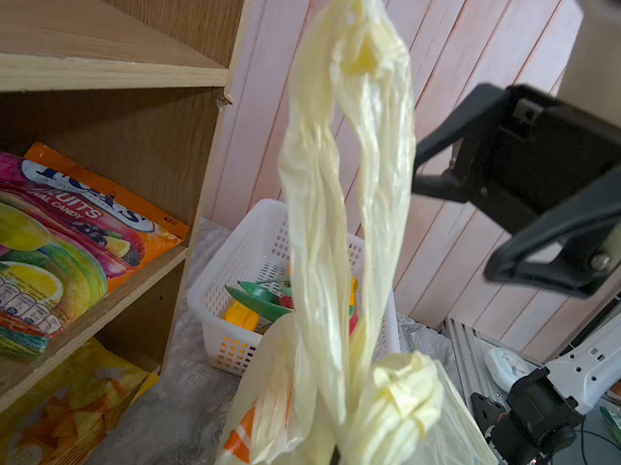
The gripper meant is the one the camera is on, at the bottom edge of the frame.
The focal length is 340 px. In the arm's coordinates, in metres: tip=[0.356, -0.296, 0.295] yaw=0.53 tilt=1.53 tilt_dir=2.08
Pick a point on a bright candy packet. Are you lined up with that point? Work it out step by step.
Bright candy packet: pixel (12, 237)
Spot straight below the gripper: below the image
Gap right in the image ≈ -0.186 m
Gap up in the image ≈ 0.124 m
Image right, in the arm's axes = (cos(yaw), sin(yaw)) = (cos(0.53), sin(0.53)) = (0.863, 0.506)
Image up, in the arm's axes = (-sin(yaw), cos(yaw)) = (-0.506, 0.863)
Move = gap right × image right + gap up × image up = -0.186 × (0.863, 0.506) + 0.124 × (-0.506, 0.863) = (-0.223, 0.013) m
New position = tip + move = (0.356, -0.296) + (-0.223, 0.013) = (0.133, -0.283) m
Length of the move = √((-0.223)² + 0.013²) = 0.223 m
Lined up (within 0.02 m)? 0.223 ≥ 0.02, so no
